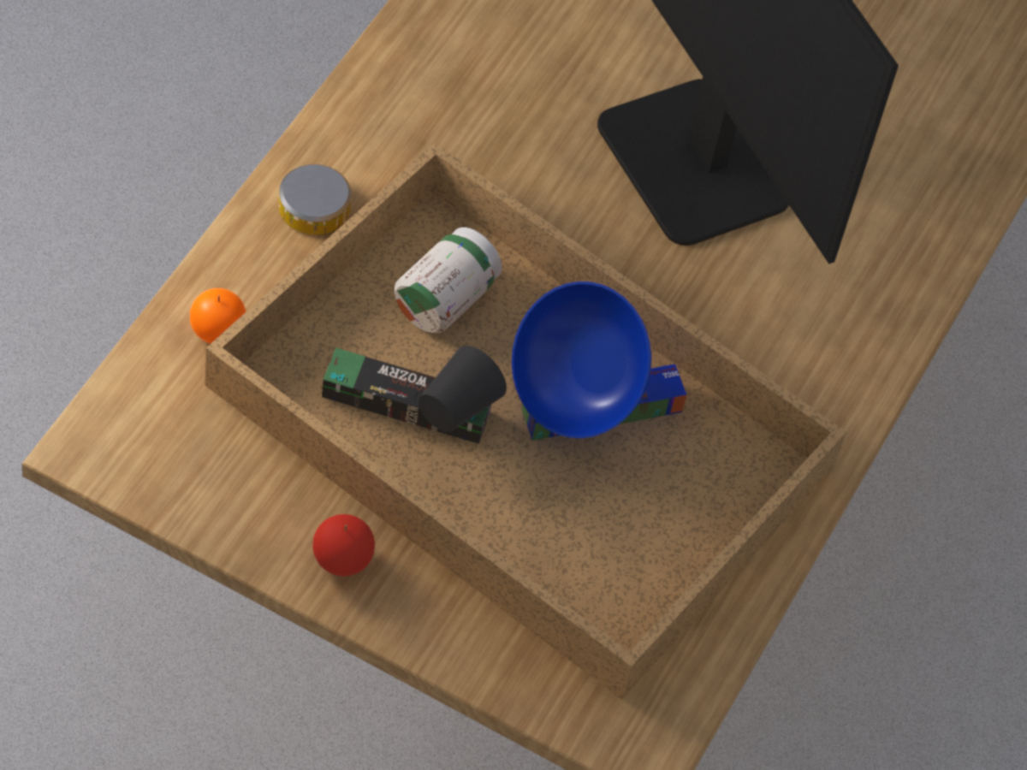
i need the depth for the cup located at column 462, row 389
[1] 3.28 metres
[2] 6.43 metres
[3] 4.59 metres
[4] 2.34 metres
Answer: [1]
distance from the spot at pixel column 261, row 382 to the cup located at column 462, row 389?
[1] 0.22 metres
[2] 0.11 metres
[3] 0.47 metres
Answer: [1]
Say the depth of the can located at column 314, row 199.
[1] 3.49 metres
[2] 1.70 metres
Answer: [1]
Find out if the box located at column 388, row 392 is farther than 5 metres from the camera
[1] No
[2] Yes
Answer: [1]
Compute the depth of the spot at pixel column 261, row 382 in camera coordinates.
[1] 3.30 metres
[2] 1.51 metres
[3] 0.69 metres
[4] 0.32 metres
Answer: [1]
